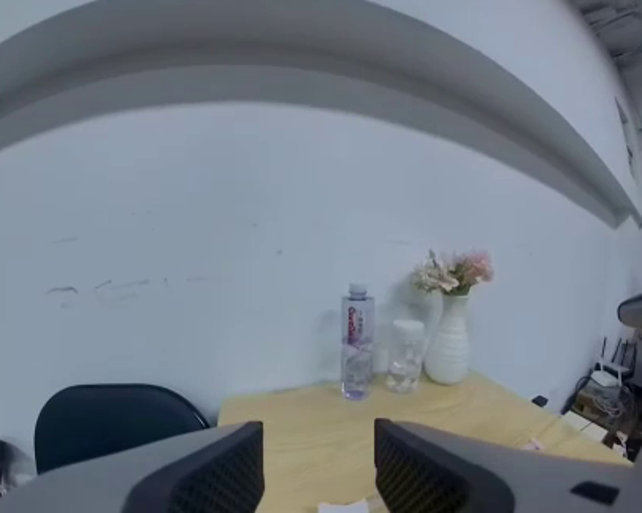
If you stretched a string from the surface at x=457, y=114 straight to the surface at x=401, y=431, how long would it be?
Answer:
About 0.778 meters.
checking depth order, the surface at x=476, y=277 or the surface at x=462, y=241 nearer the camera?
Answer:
The surface at x=476, y=277.
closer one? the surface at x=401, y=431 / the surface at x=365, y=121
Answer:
The surface at x=401, y=431.
